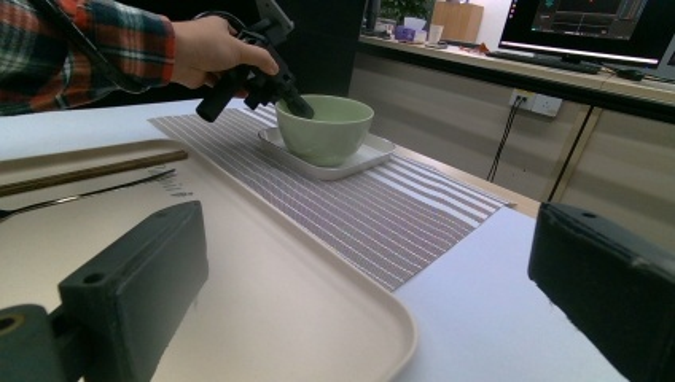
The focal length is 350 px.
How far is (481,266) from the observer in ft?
0.952

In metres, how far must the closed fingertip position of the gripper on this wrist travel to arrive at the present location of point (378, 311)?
0.141

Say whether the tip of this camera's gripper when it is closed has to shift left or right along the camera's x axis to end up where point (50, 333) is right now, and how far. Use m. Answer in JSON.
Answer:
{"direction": "left", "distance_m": 0.050}

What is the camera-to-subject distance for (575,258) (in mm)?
72

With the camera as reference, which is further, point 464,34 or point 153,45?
point 464,34

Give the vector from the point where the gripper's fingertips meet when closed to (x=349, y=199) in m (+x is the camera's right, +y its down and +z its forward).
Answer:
(0.004, 0.003, 0.256)

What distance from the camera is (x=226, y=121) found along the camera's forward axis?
54.5cm

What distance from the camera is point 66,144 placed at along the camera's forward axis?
40.7cm

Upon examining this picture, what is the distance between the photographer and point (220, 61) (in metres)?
0.363

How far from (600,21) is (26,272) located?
1.915 metres

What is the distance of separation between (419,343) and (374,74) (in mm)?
1693

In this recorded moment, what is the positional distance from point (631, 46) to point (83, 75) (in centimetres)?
183.1

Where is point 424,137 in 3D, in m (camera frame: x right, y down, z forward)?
(0.422, -0.255, 1.677)

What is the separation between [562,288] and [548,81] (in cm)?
127.6

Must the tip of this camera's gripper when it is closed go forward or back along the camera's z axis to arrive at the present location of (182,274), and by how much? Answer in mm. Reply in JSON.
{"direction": "back", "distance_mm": 36}

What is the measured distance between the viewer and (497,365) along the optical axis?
207 millimetres

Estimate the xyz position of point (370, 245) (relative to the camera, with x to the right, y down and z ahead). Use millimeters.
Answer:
(28, 48, 300)

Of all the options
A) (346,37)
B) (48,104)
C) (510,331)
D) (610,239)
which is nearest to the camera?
(610,239)

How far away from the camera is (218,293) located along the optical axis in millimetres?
229

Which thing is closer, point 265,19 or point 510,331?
point 510,331

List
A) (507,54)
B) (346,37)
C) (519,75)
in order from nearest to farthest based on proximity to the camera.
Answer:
(519,75) → (346,37) → (507,54)

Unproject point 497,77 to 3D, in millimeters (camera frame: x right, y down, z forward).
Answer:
(576, -407, 1237)

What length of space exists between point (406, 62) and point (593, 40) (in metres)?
0.789

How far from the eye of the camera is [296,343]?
203 mm

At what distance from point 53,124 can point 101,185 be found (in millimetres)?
211

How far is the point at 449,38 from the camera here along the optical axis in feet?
7.410

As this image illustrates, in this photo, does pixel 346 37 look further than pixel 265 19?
Yes
